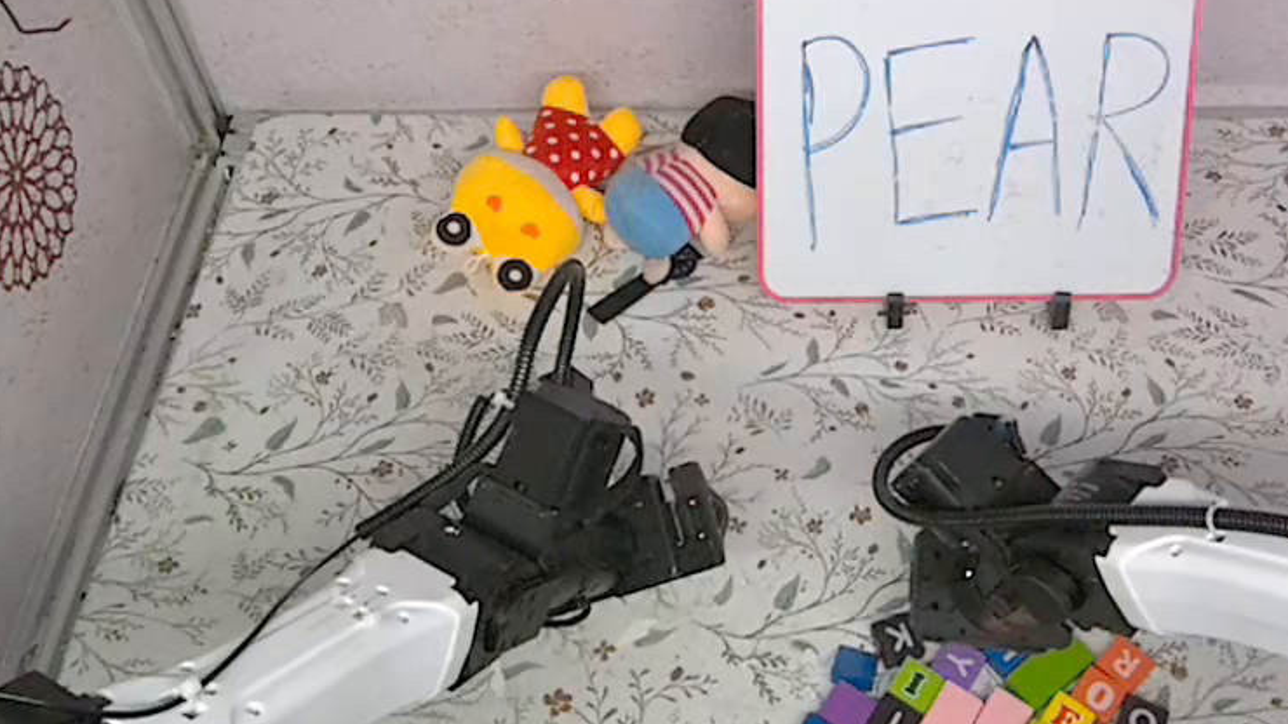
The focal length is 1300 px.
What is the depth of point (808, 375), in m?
1.06
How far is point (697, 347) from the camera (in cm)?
107.2
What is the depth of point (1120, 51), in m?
1.03
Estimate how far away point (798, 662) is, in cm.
90.5
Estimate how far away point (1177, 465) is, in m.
1.00
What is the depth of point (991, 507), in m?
0.71
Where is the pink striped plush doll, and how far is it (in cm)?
(698, 190), 108.8 cm
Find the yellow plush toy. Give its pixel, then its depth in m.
(521, 206), 1.076 m
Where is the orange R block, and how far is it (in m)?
(1123, 667), 0.887 m
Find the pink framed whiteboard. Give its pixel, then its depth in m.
(926, 129), 1.034 m
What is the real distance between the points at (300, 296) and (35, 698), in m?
0.67
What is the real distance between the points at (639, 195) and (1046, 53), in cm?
35.1
